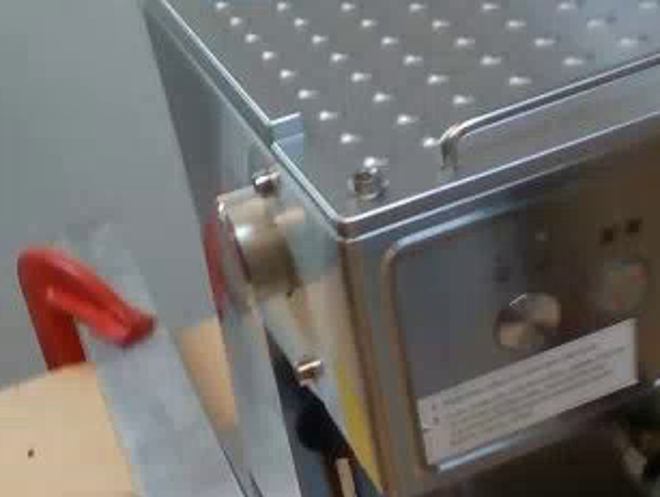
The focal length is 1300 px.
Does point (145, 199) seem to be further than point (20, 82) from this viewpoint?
Yes

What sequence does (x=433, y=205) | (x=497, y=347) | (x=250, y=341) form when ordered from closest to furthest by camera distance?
(x=433, y=205), (x=497, y=347), (x=250, y=341)

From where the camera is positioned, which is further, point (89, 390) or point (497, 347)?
point (89, 390)

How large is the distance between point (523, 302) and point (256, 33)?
0.14m

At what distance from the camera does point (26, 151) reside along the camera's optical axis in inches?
49.55

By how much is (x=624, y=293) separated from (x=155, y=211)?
997 millimetres

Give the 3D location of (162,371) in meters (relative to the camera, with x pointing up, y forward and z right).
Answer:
(-0.072, 0.759, -0.098)

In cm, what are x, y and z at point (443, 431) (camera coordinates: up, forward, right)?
(-5.3, 38.0, 3.3)

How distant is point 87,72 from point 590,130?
956mm

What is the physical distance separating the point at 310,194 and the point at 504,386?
0.08 metres

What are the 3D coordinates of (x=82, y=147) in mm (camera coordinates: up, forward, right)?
(100, 1281, -244)

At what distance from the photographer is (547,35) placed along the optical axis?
15.90 inches

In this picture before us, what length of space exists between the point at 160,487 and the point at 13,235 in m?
0.67

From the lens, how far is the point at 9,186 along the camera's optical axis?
1266 millimetres

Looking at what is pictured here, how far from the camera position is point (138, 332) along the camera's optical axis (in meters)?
0.79

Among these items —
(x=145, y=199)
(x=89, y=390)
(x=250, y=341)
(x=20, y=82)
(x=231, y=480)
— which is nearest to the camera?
(x=250, y=341)

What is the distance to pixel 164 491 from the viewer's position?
0.67 meters

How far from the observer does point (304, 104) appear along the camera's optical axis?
15.43 inches

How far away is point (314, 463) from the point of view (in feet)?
1.69

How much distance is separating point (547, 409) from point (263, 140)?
116 mm

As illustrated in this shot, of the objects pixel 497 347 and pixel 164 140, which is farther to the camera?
pixel 164 140

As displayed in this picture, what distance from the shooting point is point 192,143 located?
0.50 meters

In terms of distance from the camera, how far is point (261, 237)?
0.41 meters
